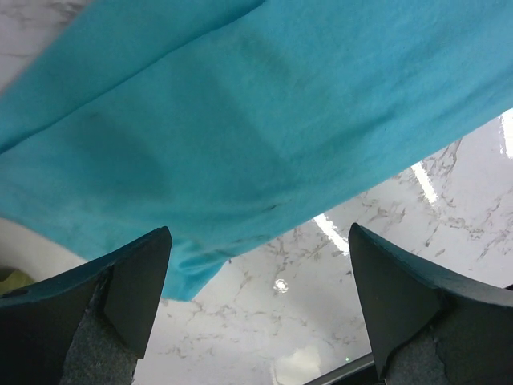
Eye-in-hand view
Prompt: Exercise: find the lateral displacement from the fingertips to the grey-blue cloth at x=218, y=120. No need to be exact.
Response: 2 centimetres left

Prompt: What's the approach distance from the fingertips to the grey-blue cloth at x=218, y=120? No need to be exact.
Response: 5 centimetres

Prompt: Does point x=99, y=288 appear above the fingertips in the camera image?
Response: no

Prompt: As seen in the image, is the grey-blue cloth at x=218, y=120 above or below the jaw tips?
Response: above

